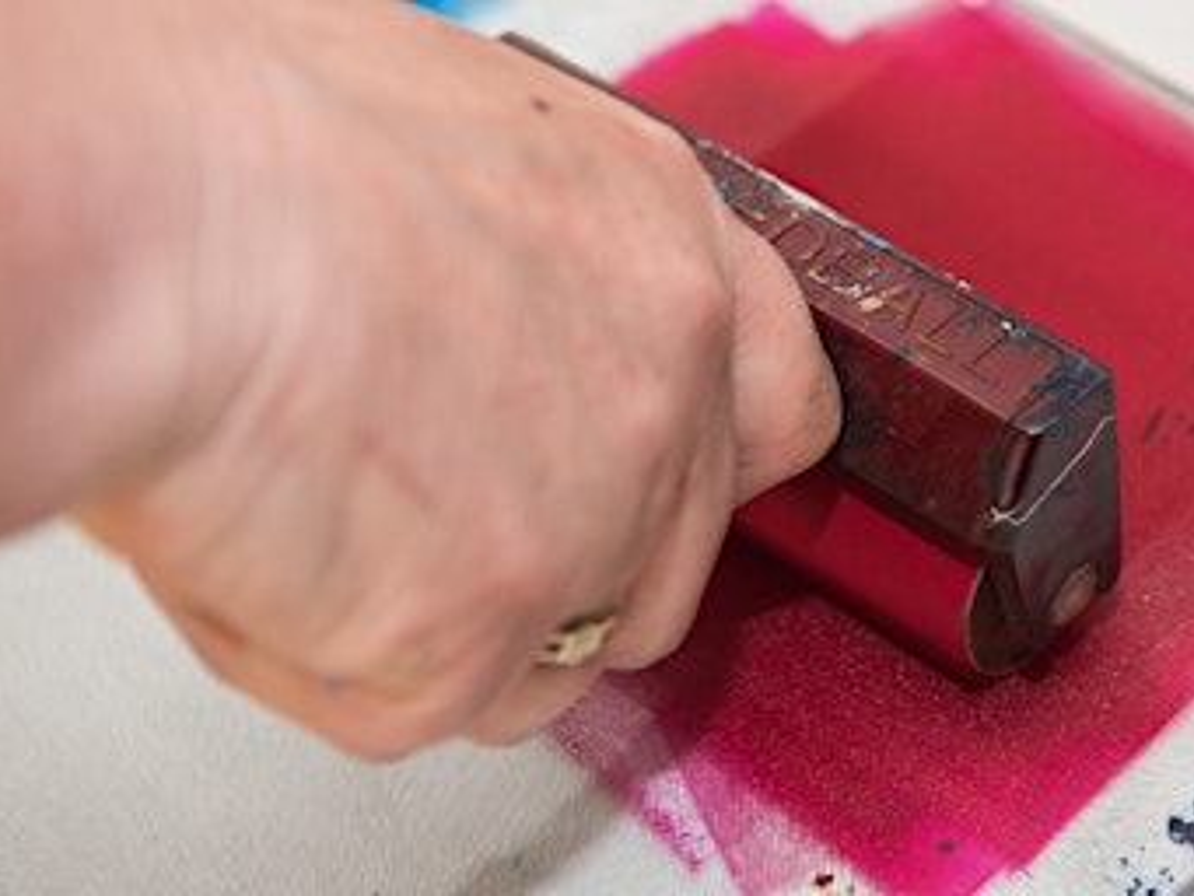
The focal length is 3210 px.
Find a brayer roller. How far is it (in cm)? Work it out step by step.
Pixel: (933, 442)
Edges: (519, 36), (1052, 638)
Apparent size = √((1052 − 519)² + (638 − 36)²) = 804 px
Actual size ≈ 13.5 cm
Distance = focal length × actual size ÷ apparent size = 3210 × 13.5 ÷ 804 = 53.9 cm
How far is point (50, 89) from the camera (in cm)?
40.1
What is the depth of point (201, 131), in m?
0.413
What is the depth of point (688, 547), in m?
0.490
